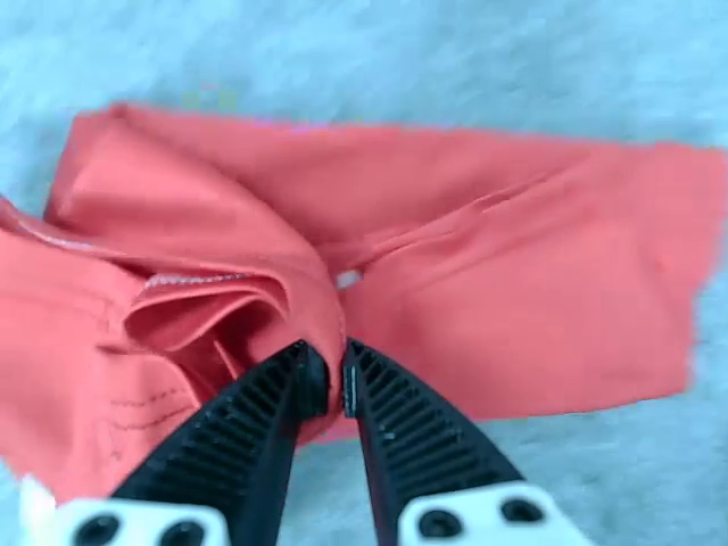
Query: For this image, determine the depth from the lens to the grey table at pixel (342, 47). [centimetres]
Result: Around 20 centimetres
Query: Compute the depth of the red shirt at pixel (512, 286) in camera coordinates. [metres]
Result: Around 0.18 metres
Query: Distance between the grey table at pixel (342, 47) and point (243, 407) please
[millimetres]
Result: Around 151 millimetres
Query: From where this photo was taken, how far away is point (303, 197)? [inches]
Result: Around 7 inches
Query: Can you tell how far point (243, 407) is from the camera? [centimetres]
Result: Around 10 centimetres
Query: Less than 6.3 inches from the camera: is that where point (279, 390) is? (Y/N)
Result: Y
